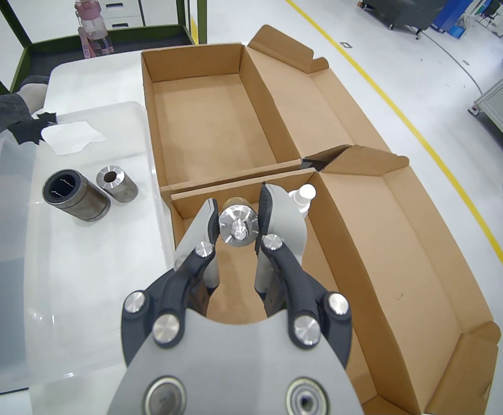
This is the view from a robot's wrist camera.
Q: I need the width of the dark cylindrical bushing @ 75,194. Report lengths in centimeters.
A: approximately 5.2 cm
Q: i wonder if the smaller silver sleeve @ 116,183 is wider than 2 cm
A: yes
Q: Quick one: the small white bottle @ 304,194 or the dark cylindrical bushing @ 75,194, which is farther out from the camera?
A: the dark cylindrical bushing
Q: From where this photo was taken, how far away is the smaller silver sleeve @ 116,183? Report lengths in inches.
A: approximately 10.1 in
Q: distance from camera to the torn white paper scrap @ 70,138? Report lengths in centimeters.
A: approximately 26.2 cm
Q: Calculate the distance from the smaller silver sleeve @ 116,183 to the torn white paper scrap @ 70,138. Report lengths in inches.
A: approximately 4.1 in
